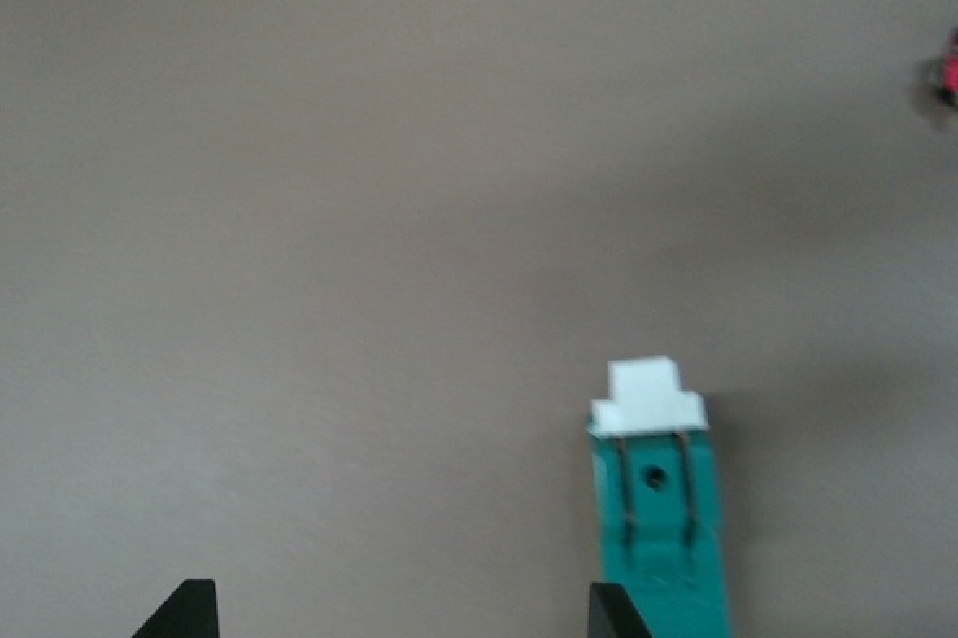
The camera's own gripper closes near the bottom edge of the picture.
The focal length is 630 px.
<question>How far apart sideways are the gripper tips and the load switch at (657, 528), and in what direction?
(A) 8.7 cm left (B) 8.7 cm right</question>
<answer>B</answer>
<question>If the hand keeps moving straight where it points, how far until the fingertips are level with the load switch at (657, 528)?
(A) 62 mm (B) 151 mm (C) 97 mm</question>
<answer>A</answer>
